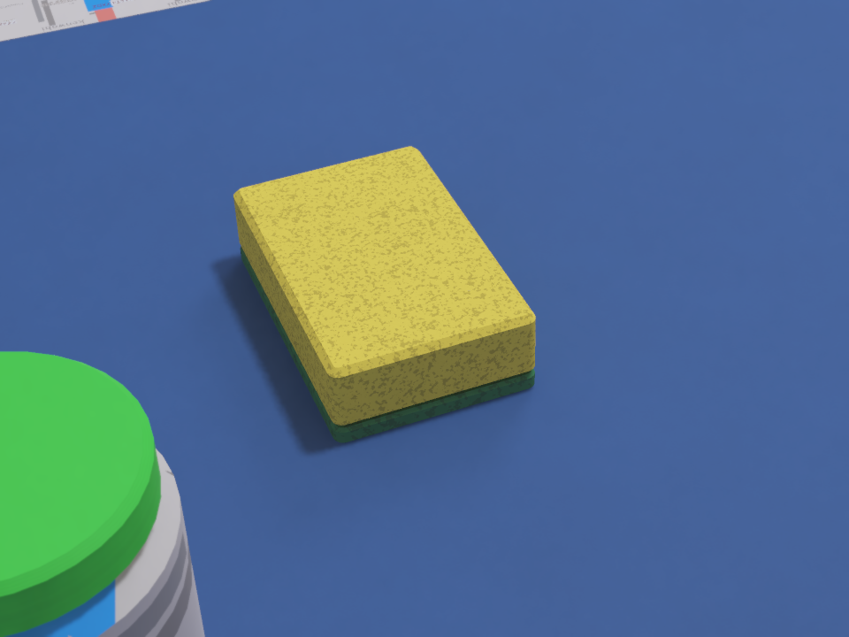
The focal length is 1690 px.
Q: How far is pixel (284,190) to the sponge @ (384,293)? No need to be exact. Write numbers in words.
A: sixty-two millimetres
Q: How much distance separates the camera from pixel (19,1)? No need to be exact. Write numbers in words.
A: six hundred ninety-five millimetres
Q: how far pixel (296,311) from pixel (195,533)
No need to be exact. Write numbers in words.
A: seventy-two millimetres
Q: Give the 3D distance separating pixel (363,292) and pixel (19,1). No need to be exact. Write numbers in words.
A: two hundred seventy-six millimetres
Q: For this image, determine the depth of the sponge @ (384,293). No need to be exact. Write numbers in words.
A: four hundred ninety-seven millimetres
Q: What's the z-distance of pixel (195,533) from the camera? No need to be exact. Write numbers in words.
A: four hundred sixty-five millimetres
